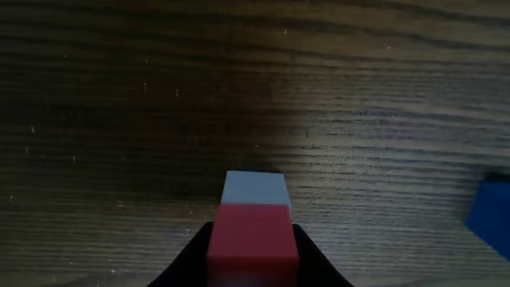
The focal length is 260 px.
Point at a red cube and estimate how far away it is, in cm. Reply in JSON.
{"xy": [253, 236], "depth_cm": 7.8}
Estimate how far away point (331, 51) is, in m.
0.10
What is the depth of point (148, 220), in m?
0.13
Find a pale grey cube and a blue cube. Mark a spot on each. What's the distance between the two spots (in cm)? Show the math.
Pale grey cube: at (255, 190), depth: about 10.4 cm
Blue cube: at (489, 217), depth: about 11.6 cm
Gap across the image: about 10.8 cm
Depth gap = 11.6 - 10.4 = 1.2 cm
Straight-line distance = sqrt(gap across the image^2 + depth gap^2) = sqrt(10.8^2 + 1.2^2) = 10.9 cm
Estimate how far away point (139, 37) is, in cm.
10.1
